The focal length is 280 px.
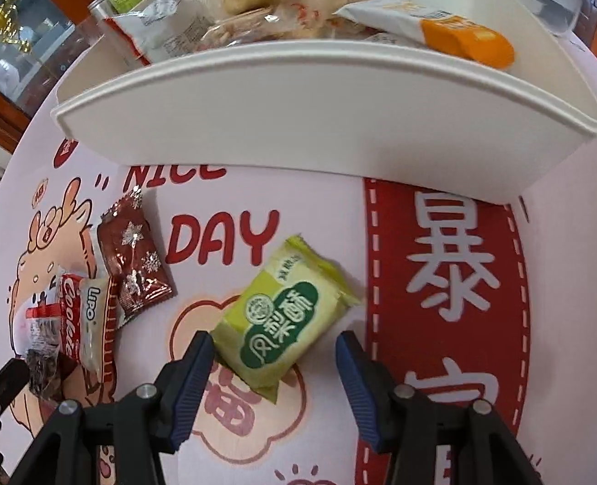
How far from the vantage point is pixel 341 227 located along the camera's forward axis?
0.144 m

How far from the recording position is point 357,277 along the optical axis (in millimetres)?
134

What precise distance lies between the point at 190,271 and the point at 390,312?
0.110 meters

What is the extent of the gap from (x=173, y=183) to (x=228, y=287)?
0.289 feet

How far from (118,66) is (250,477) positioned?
1.024ft

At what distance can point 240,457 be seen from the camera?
0.110m

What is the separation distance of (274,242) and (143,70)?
10.8 cm

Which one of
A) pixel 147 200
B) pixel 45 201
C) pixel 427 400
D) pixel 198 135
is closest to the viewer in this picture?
pixel 427 400

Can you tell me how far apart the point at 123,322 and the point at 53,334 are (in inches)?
2.98

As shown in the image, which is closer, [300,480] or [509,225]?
[300,480]

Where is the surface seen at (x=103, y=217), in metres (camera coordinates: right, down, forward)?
(-0.133, -0.020, 0.158)

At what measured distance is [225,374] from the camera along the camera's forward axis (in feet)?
0.418

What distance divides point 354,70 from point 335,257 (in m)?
0.089

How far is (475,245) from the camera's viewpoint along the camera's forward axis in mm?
128

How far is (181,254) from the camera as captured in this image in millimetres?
155

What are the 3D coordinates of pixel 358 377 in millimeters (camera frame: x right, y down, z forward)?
(21, 46, 87)

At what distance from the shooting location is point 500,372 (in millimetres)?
104

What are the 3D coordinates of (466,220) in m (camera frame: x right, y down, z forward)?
(0.093, -0.014, 0.134)

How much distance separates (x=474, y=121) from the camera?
81 millimetres

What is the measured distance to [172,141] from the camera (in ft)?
0.476

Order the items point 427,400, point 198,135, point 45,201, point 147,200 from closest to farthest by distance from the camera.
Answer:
point 427,400, point 198,135, point 147,200, point 45,201

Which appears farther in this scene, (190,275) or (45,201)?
(45,201)
